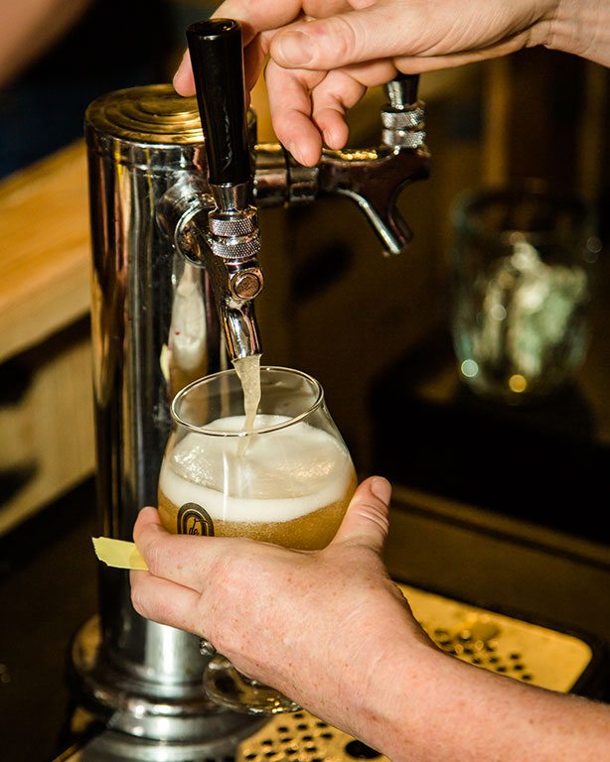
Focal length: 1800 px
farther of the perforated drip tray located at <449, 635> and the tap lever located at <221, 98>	The perforated drip tray.
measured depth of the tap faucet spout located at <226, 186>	84 cm.
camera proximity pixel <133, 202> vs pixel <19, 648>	Pixel <133, 202>.
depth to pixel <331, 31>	93 cm.
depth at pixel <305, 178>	92 cm.
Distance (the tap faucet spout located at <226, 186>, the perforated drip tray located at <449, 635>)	34 cm.
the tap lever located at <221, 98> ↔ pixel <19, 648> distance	39 cm.
